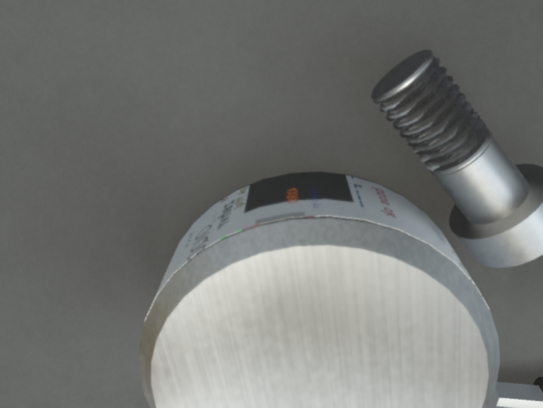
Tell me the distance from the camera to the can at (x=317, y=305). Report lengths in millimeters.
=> 100 mm
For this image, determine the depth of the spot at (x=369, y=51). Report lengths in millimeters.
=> 112 mm
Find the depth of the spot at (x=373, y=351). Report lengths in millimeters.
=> 104 mm
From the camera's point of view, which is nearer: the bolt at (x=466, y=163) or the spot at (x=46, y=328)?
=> The bolt at (x=466, y=163)
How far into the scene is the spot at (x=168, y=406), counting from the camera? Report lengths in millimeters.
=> 113 mm
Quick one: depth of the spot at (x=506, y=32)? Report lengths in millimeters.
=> 109 mm
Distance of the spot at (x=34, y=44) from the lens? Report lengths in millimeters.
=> 114 mm
